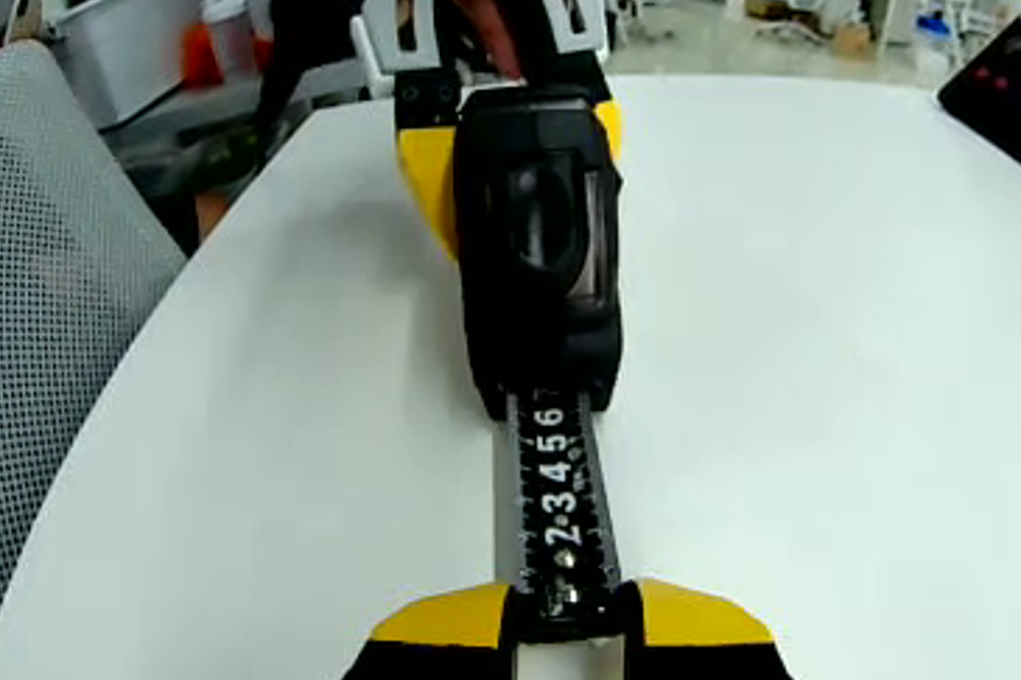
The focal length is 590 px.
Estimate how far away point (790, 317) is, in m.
0.22
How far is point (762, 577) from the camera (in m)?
0.13
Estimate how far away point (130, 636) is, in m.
0.11
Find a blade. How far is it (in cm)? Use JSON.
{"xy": [569, 558], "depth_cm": 11.9}
